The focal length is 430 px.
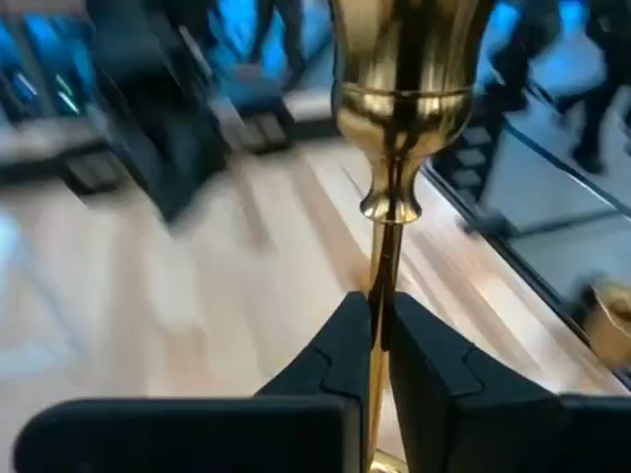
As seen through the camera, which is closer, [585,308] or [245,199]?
[585,308]

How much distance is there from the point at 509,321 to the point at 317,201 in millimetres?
294

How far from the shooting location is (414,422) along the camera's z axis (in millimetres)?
76

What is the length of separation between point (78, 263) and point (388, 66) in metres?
0.519

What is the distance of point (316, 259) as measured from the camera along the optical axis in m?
0.498

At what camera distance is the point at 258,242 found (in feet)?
1.725

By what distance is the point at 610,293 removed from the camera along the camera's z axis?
1.169 ft

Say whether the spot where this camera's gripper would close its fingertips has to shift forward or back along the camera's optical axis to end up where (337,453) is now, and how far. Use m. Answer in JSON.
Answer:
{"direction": "back", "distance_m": 0.072}

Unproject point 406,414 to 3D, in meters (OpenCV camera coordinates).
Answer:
(0.018, 0.035, 0.081)

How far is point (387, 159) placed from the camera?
3.32 inches

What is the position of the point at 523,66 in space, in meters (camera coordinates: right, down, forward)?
(0.383, -0.313, 0.759)

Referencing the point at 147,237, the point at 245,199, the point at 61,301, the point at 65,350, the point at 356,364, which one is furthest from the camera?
the point at 245,199

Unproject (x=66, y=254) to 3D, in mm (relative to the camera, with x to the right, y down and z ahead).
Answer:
(-293, 21, 517)

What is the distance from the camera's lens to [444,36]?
2.82 inches

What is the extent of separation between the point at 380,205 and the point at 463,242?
1.496ft

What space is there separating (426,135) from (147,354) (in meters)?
0.387

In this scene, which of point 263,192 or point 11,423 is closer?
point 11,423

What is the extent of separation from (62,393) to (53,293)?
13.5 cm

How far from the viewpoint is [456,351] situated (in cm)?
7.1

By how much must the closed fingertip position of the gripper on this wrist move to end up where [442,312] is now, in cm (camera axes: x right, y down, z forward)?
(11.3, 5.7, 31.8)

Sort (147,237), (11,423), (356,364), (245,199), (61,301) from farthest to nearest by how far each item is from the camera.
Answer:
(245,199), (147,237), (61,301), (11,423), (356,364)

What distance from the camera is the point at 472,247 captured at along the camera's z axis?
505 millimetres

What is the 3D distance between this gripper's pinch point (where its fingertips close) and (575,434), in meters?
0.075

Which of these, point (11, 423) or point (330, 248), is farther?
point (330, 248)

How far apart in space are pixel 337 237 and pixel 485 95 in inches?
19.14

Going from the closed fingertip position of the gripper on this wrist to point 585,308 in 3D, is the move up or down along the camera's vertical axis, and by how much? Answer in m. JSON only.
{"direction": "down", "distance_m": 0.047}

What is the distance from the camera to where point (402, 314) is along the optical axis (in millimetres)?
89
